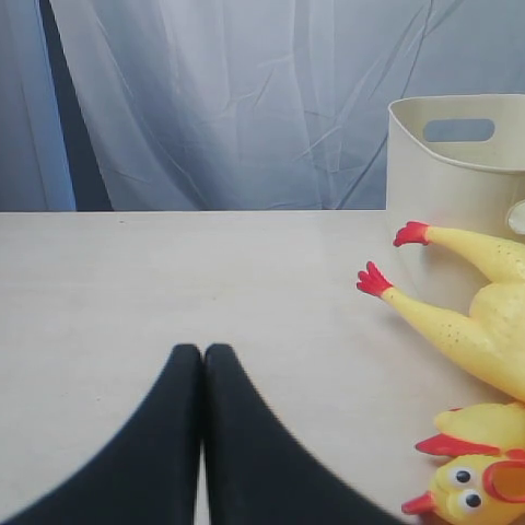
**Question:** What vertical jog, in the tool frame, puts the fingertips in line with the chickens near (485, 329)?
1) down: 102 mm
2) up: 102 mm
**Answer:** 1)

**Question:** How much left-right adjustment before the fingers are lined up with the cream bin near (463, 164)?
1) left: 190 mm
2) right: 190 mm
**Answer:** 2)

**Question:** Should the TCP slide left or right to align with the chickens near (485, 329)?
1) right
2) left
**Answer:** 1)

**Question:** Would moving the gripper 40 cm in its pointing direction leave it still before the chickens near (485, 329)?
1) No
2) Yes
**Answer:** 1)

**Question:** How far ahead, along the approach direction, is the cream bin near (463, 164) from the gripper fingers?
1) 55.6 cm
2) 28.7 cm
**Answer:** 2)

